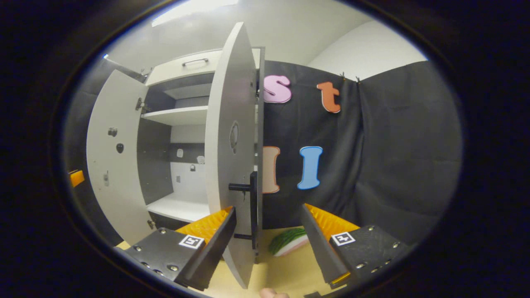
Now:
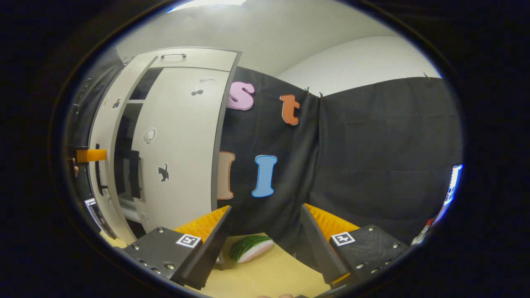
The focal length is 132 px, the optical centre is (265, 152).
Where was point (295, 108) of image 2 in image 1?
[335, 95]
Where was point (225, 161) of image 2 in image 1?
[270, 156]
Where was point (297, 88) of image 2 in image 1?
[333, 75]
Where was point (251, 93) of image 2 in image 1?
[287, 85]
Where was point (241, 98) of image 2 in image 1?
[277, 91]
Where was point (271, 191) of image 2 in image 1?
[316, 182]
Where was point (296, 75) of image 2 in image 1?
[328, 61]
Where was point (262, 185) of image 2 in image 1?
[308, 177]
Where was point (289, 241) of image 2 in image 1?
hidden
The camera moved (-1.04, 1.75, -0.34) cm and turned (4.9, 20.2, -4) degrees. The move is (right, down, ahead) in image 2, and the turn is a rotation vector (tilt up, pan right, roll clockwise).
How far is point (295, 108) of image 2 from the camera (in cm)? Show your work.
In image 1: (335, 95)
Lens distortion: too large to triangulate
Estimated depth: about 92.5 cm
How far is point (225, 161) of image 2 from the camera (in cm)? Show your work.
In image 1: (270, 156)
Lens distortion: small
With the camera's turn undone = (270, 156) rotated by (-4.9, -20.2, 4) degrees = (221, 167)
Shift in y = 167 - 161 = 6 px, too small to triangulate
Estimated depth: about 71.9 cm
